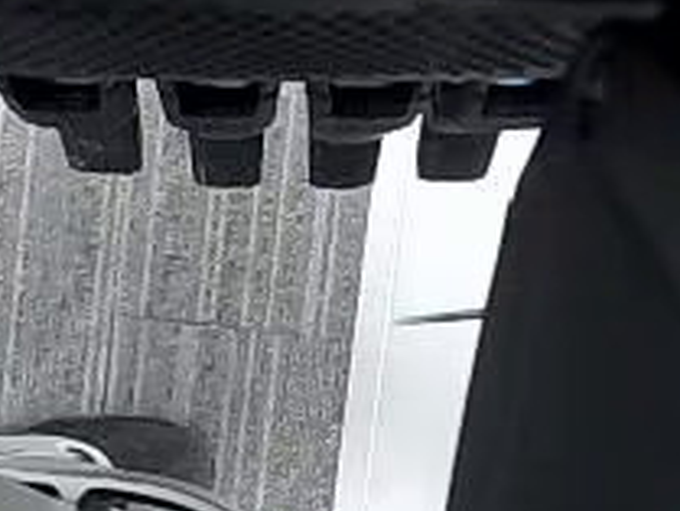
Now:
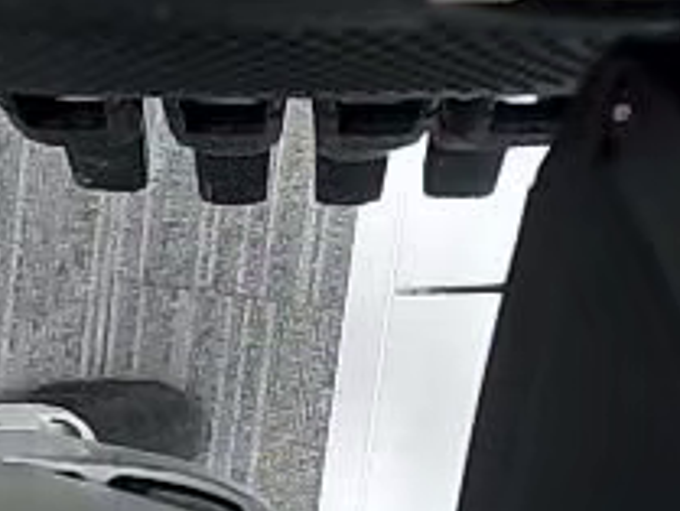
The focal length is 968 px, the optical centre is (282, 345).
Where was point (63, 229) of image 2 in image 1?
[64, 265]
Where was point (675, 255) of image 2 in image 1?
on the gripper
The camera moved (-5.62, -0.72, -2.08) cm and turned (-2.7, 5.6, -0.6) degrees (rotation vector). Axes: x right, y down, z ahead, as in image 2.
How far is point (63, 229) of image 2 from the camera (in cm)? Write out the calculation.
Same point in image 1: (64, 265)
Lens distortion: small
With the camera's turn undone = (64, 265) rotated by (2.7, -5.6, 0.6) degrees = (-38, 213)
Parallax in x = -38 - 63 = -101 px
Pixels from centre = -38 - 282 = -320 px
Depth = (focal length × move right - pixels from centre × move ahead) / parallax = (968 × (-5.62) - (-320) × (-2.08)) / (-101) = (-5440.16 - 665.6) / (-101) = -6105.76 / (-101) = 60.5 cm
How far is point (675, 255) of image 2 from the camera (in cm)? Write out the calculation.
Same point in image 1: it moves with the camera, so can't triangulate
Estimated depth ≈ 4.9 cm
